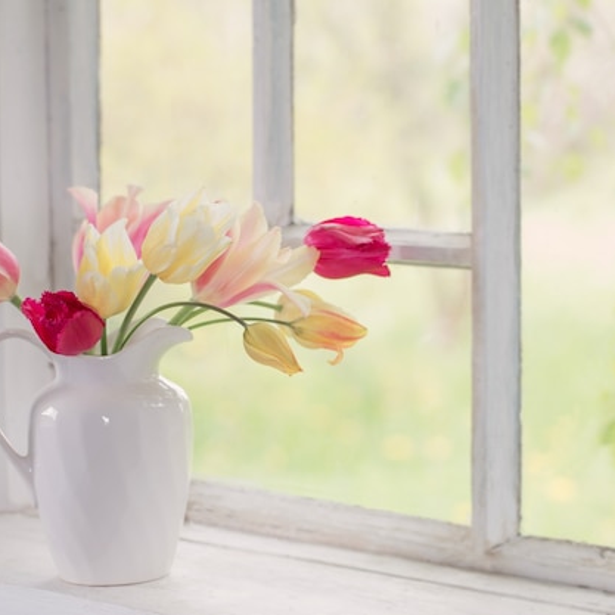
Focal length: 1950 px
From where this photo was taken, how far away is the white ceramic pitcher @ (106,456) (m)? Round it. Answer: Maybe 1.58 m.
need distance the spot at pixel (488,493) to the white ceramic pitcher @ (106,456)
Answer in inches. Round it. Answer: Looks like 13 in.
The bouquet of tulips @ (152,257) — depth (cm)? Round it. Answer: It's about 155 cm away.
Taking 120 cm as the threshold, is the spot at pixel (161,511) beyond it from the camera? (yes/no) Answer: yes
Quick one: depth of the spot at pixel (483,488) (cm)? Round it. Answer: 166 cm, roughly.
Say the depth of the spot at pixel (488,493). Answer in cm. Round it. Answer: It's 166 cm away.
